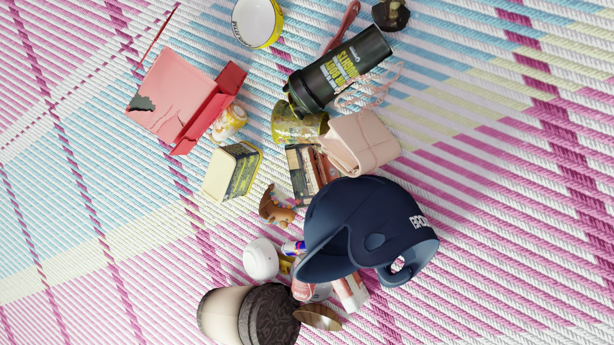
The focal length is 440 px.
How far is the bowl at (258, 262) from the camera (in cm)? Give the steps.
Opposite edges: (260, 237), (260, 281)
Actual size across the line of sight ≈ 10.7 cm
Size in the image = 281 - 237 = 44 px
Distance from the camera = focal length × actual size / size in the image = 440 × 10.7 / 44 = 107.0 cm
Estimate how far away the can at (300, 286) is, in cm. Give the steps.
Opposite edges: (296, 257), (308, 301)
Actual size across the line of sight ≈ 10.2 cm
Size in the image = √((308 - 296)² + (301 - 257)²) = 46 px
Distance from the camera = focal length × actual size / size in the image = 440 × 10.2 / 46 = 97.6 cm
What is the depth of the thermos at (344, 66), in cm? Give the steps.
Opposite edges: (289, 102), (387, 43)
Actual size across the line of sight ≈ 22.5 cm
Size in the image = √((387 - 289)² + (102 - 43)²) = 114 px
Distance from the camera = focal length × actual size / size in the image = 440 × 22.5 / 114 = 86.8 cm
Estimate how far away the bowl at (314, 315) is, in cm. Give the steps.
Opposite edges: (295, 310), (342, 329)
Actual size across the line of sight ≈ 11.8 cm
Size in the image = √((342 - 295)² + (329 - 310)²) = 51 px
Distance from the camera = focal length × actual size / size in the image = 440 × 11.8 / 51 = 101.8 cm
